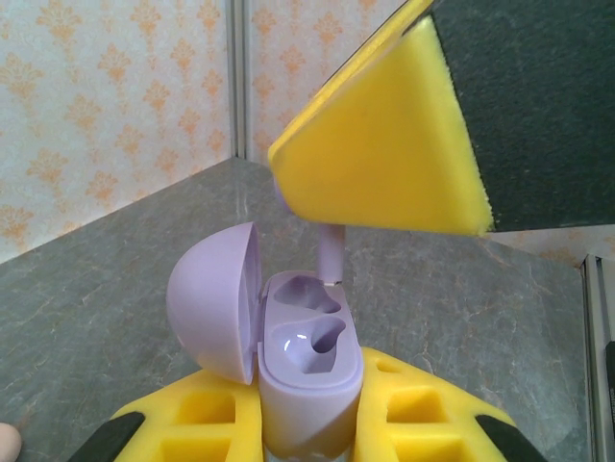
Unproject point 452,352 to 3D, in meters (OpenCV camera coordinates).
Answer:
(0.174, 0.140, 0.437)

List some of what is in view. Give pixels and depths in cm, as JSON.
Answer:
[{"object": "lilac case", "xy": [308, 379], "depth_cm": 6.5}, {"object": "lilac earbud", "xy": [332, 253], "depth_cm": 8.8}]

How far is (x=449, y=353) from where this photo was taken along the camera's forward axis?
43.6 centimetres

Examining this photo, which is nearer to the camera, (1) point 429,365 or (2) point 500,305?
(1) point 429,365

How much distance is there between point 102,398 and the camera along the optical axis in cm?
36.2

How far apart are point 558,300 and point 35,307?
687 millimetres

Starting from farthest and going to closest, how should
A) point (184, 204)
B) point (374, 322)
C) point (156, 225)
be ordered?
point (184, 204)
point (156, 225)
point (374, 322)

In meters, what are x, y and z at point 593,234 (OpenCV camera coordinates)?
(0.474, 0.004, 0.611)

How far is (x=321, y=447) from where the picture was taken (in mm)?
68

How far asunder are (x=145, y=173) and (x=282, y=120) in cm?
30.8

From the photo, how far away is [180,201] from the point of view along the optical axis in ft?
2.243

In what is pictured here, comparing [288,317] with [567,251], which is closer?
[288,317]

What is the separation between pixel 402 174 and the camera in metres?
0.063

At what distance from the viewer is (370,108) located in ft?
0.199

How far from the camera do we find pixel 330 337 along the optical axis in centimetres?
8.2

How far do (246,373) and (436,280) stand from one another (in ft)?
1.713

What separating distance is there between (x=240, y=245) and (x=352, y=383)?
3.3 cm

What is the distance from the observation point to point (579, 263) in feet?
2.098
